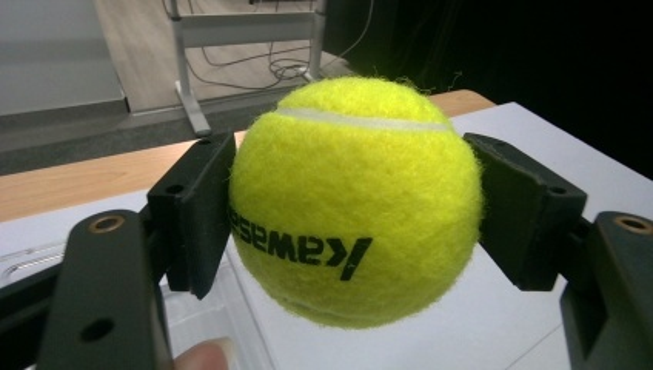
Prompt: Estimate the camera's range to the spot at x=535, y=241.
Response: approximately 7.9cm

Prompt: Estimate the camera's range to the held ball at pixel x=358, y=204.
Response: approximately 7.2cm

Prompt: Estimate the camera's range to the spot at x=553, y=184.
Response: approximately 7.7cm

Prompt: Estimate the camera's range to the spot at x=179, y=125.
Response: approximately 158.2cm

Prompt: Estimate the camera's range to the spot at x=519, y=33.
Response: approximately 128.3cm

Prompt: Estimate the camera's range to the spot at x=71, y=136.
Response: approximately 140.8cm

